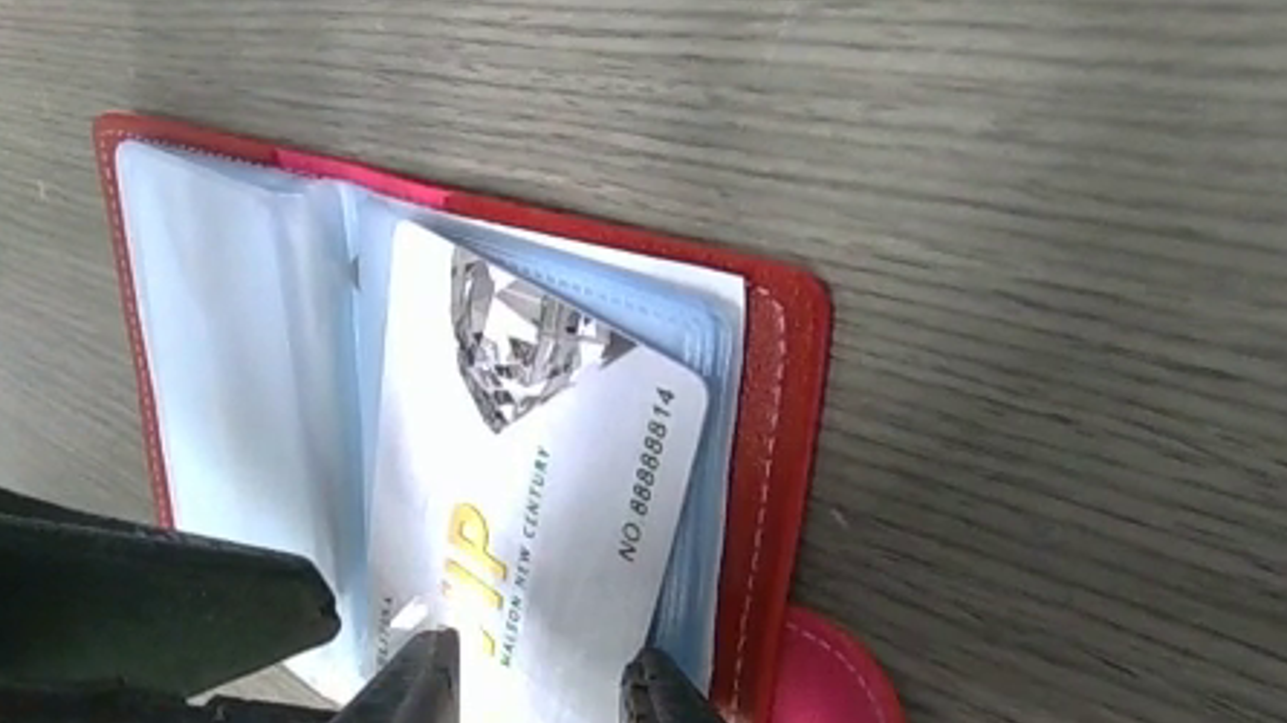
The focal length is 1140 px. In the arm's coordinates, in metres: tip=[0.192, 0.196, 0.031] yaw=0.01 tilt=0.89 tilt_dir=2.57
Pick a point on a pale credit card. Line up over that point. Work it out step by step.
Pale credit card: pixel (536, 432)
Spot straight below the gripper: (585, 637)
Gap right in the picture ≈ -0.010 m
Gap up in the picture ≈ 0.027 m
Picture right, in the arm's axes = (cos(yaw), sin(yaw)) = (cos(0.01), sin(0.01)) = (1.000, 0.010)
Picture up, in the arm's axes = (-sin(yaw), cos(yaw)) = (-0.010, 1.000)
Move = gap right × picture right + gap up × picture up = -0.010 × (1.000, 0.010) + 0.027 × (-0.010, 1.000) = (-0.010, 0.027) m
New position = tip + move = (0.192, 0.196) + (-0.010, 0.027) = (0.182, 0.223) m
Length of the move = √((-0.010)² + 0.027²) = 0.029 m
Lined up already (within 0.02 m)? 0.029 ≥ 0.02, so no
